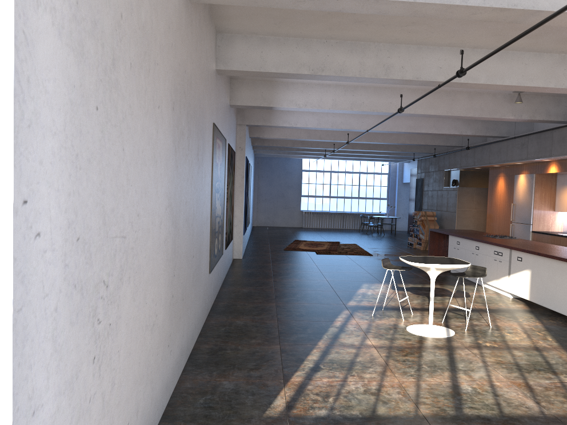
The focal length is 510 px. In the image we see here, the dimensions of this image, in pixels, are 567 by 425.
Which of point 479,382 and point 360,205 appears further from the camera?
point 360,205

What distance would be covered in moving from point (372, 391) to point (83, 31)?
3.74 meters

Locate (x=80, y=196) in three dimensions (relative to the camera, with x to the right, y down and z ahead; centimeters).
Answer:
(-81, -6, 206)

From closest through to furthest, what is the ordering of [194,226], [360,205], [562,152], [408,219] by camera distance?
1. [194,226]
2. [562,152]
3. [408,219]
4. [360,205]

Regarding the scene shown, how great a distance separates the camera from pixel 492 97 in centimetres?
1033

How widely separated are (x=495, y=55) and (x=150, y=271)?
6.25 meters

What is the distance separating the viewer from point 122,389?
2.76 metres

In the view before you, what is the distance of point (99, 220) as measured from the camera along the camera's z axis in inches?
90.7

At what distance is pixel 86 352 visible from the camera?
2177mm

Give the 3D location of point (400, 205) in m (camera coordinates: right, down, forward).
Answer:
(6.08, -0.37, 26.10)

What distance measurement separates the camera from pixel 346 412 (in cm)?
405

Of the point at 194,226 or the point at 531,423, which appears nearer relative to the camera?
the point at 531,423

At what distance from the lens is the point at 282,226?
2630 cm

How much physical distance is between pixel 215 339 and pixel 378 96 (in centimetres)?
634

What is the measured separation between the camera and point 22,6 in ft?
5.07

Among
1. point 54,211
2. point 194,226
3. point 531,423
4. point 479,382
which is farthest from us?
point 194,226

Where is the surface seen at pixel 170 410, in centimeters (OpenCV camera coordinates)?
(-90, 157, 403)

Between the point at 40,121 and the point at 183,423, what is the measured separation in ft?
9.34

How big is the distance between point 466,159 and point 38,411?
15037 mm

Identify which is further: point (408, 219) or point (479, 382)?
point (408, 219)

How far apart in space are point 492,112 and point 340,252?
6.50 m

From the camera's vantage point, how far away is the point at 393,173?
26409 mm

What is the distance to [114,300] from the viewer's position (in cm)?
257
